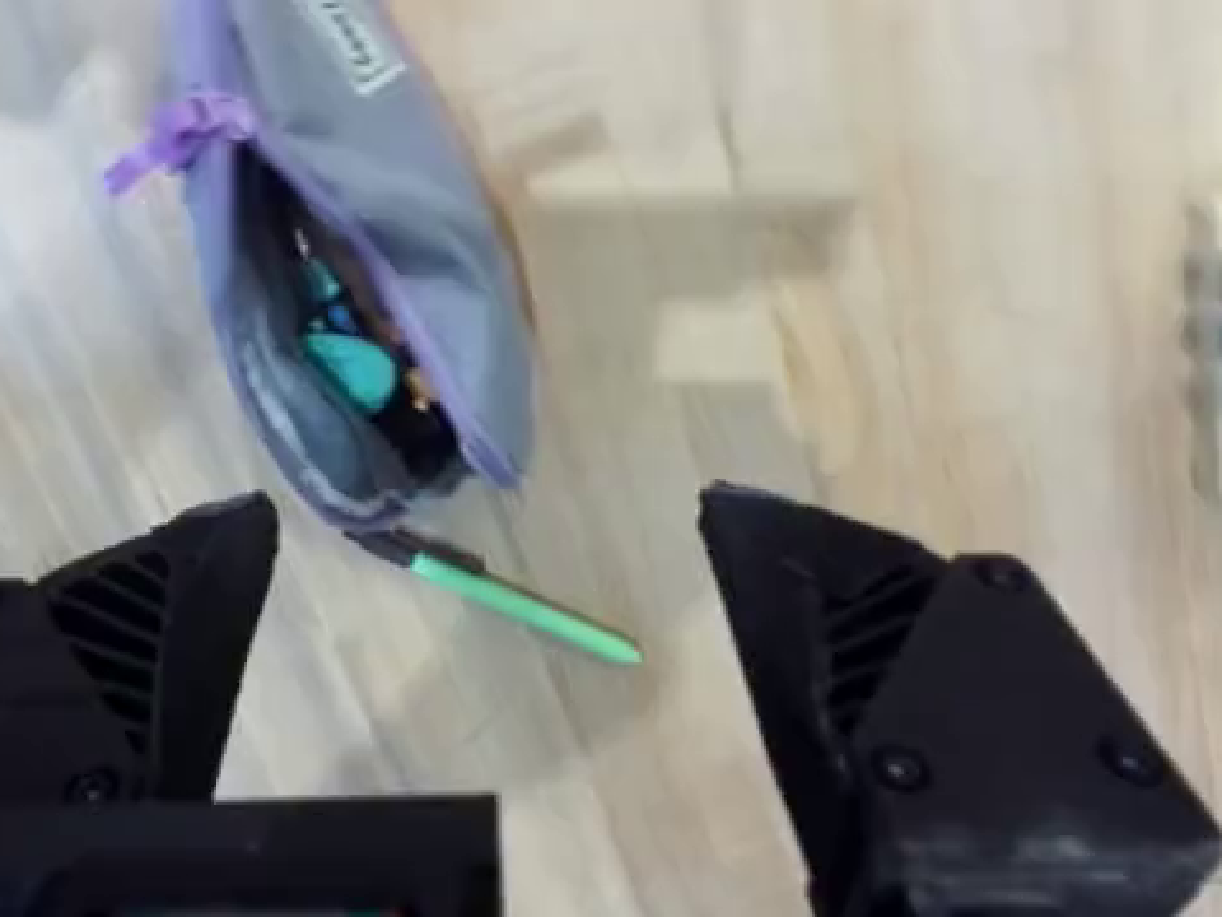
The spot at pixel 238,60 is 9.1cm above the work surface.
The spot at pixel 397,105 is 5.6cm above the work surface.
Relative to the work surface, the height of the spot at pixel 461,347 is 8.8cm.
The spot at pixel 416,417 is 2.8cm above the work surface.
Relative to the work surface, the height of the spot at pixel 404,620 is 0.0cm.
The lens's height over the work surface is 38.6cm.
